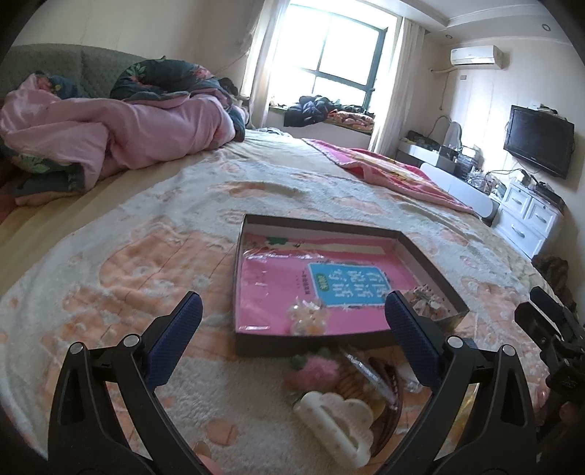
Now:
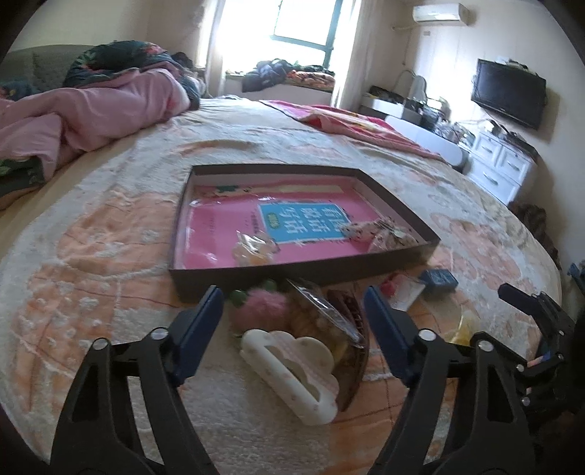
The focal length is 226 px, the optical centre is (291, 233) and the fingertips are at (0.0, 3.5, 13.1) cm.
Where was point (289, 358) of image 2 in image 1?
[338, 415]
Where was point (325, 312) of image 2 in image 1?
[369, 378]
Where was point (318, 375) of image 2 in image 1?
[359, 429]
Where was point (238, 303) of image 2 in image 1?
[297, 367]
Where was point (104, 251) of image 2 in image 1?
[154, 289]
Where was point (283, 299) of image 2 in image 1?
[336, 366]
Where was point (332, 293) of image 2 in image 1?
[374, 361]
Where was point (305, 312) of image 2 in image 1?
[351, 375]
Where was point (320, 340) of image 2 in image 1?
[365, 403]
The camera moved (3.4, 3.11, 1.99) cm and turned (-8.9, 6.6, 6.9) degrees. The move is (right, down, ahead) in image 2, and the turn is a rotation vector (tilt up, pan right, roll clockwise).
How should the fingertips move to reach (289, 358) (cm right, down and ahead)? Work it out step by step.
Match in image 1: (338, 415)
Lens distortion: too large to triangulate
Depth by eye ~ 12.3 cm
Right of the camera ~ -0.1 cm
Down from the camera ~ 7.7 cm
From the fingertips = (right, down, depth) - fingertips = (-0.1, 7.7, 12.3) - (0.0, 3.5, 13.1) = (-0.1, 4.2, -0.8) cm
Between the fingers? no
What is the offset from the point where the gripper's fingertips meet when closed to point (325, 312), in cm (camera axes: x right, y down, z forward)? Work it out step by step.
Match in image 1: (369, 378)
Lens distortion: too large to triangulate
Depth by eye ~ 13.9 cm
Right of the camera ~ 2.2 cm
Down from the camera ~ 5.1 cm
From the fingertips = (right, down, depth) - fingertips = (2.2, 5.1, 13.9) - (0.0, 3.5, 13.1) = (2.2, 1.6, 0.8) cm
Between the fingers? maybe
